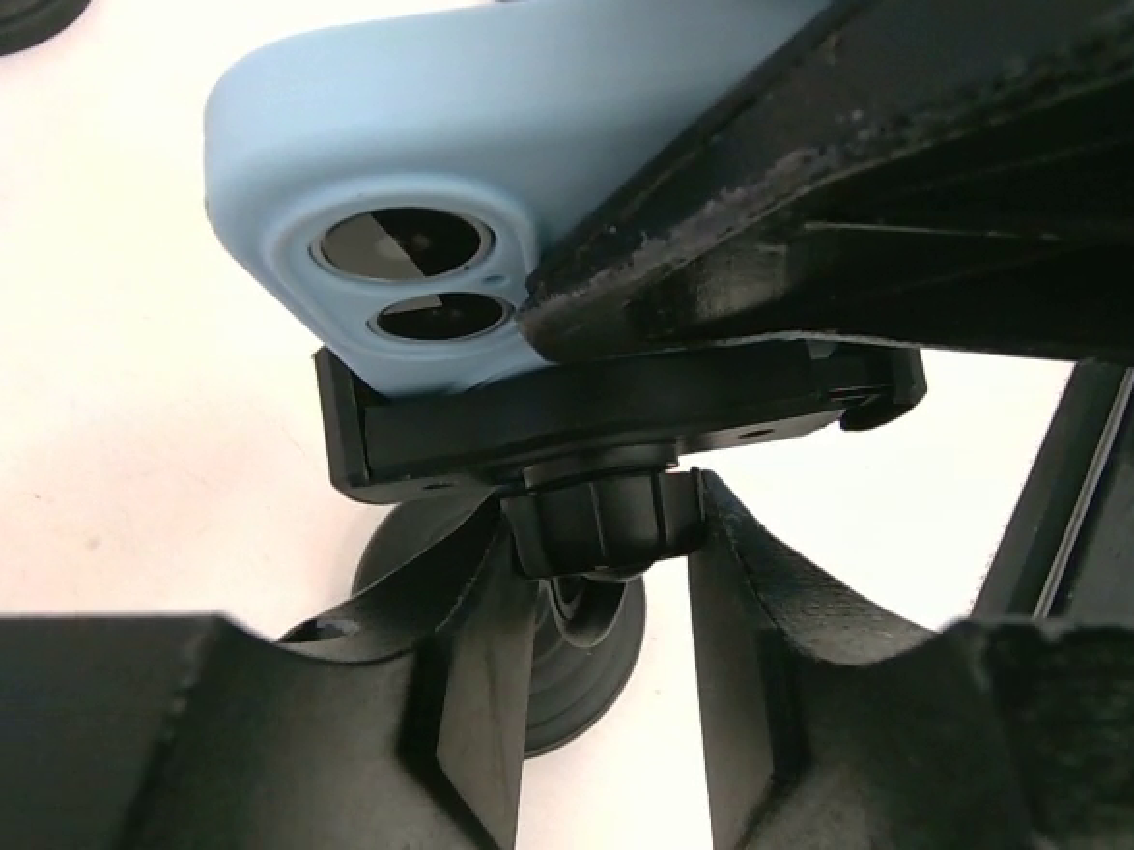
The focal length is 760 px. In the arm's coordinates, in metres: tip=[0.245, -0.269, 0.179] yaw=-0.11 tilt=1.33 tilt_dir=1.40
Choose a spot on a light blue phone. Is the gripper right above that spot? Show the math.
Light blue phone: pixel (400, 163)
Going straight down, the gripper lands at: (613, 485)
Error right in the picture ≈ -0.036 m
Error up in the picture ≈ -0.005 m (measured parallel to the ground, though from here the point appears above the landing spot)
Picture right, in the arm's axes = (cos(yaw), sin(yaw)) = (cos(-0.11), sin(-0.11)) = (0.994, -0.110)
Picture up, in the arm's axes = (-sin(yaw), cos(yaw)) = (0.110, 0.994)
Move = error right × picture right + error up × picture up = -0.036 × (0.994, -0.110) + (-0.005) × (0.110, 0.994) = (-0.036, -0.001) m
Goal = tip + move = (0.245, -0.269) + (-0.036, -0.001) = (0.209, -0.270) m
Distance to move = √((-0.036)² + (-0.001)²) = 0.036 m
Lined up (within 0.02 m)? 0.036 ≥ 0.02, so no
